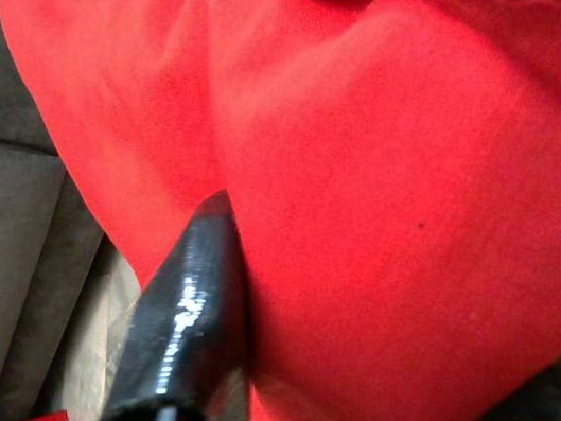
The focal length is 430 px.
Of the point at [345, 34] and the point at [200, 24], which lies nearer to the camera? Reply in plain English.
The point at [345, 34] is the nearer one.
Depth to the point at [193, 87], please. Measure in millimetres. Reply in plain English.
About 103 millimetres.
I want to know how far the point at [241, 66] is from the camera. Measure in millimetres. Reply in plain English.
The depth is 87 millimetres.
Is the point at [342, 269] or the point at [12, 251] the nearer one? Reply in plain English.
That would be the point at [342, 269].
What's the distance between the point at [342, 269] and the point at [193, 87]? Measure in millimetres. Reply in plain English.
They're about 64 millimetres apart.
